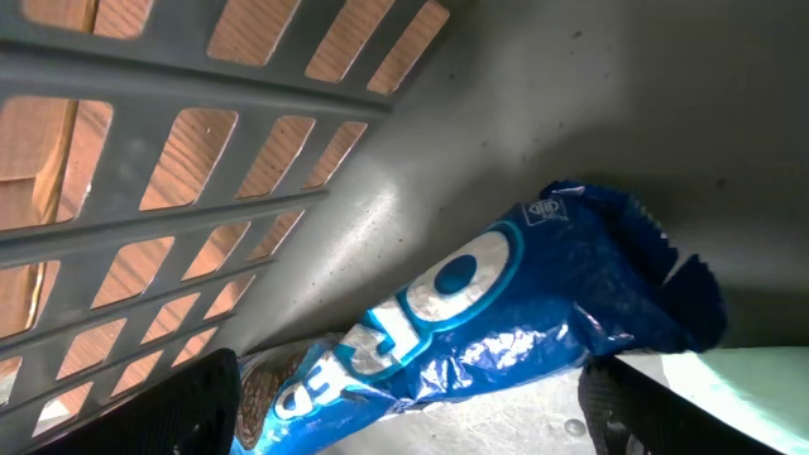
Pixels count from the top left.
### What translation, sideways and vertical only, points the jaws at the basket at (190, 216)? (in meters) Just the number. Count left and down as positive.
[0.053, -0.031]

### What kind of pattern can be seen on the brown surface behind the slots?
Wood grain

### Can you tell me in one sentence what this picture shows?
A shiny blue packet with white lettering lies inside a grey plastic container with slotted sides, with dark gripper tips at the bottom edge and a wood-grained surface visible through the slots.

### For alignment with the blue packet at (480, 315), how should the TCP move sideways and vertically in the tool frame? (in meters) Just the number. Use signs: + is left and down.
[-0.017, -0.015]

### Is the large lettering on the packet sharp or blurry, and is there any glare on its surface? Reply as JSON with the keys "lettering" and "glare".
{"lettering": "blurry", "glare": true}

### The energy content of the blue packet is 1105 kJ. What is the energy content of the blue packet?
1105 kJ

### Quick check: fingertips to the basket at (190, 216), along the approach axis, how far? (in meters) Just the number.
0.021

